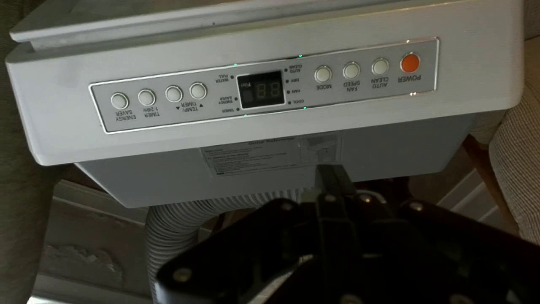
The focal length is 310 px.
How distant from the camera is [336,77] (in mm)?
280

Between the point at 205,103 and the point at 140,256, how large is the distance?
125.7 centimetres

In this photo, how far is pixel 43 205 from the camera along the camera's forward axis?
0.658m

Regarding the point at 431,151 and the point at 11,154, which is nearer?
the point at 431,151

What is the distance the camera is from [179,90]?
0.924ft

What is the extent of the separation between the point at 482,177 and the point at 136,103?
677 millimetres

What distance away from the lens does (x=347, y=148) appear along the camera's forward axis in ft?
1.142

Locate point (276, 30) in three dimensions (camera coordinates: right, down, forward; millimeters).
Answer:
(4, -105, 264)

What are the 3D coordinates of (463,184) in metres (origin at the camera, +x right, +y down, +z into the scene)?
(0.902, 0.148, 1.455)

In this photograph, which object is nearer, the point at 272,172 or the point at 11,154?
the point at 272,172

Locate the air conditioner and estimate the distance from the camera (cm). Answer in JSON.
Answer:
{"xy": [168, 69], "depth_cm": 27.6}

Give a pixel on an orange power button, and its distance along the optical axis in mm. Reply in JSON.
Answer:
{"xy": [410, 63], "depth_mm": 274}

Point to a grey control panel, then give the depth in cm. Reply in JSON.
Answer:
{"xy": [219, 71], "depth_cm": 27.7}

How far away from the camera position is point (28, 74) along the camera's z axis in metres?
0.279

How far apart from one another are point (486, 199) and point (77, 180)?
1792 mm

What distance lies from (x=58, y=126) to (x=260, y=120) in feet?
0.638

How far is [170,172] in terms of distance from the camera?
366 mm

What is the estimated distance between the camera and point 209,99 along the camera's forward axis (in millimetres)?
286

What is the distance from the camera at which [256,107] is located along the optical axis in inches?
11.42

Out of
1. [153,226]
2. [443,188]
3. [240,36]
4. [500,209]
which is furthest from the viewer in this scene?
[443,188]

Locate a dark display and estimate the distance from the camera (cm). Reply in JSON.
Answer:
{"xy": [261, 89], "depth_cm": 28.4}
